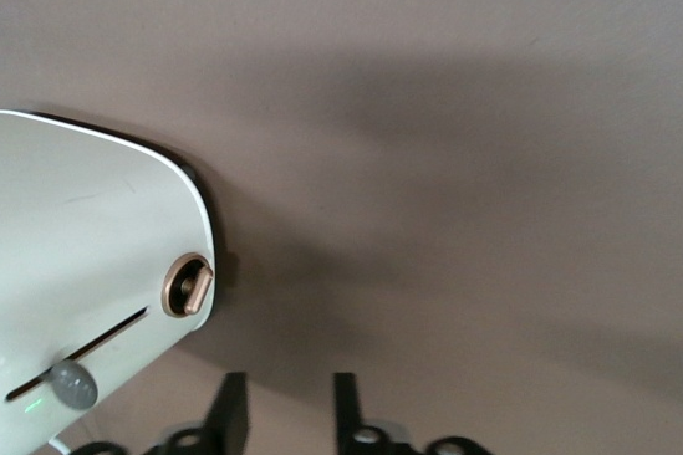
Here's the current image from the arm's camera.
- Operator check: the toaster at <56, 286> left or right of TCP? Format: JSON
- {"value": "left"}
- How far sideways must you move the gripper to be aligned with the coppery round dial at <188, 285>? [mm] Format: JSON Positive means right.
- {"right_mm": -67}
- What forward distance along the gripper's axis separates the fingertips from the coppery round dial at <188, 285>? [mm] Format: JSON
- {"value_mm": 117}
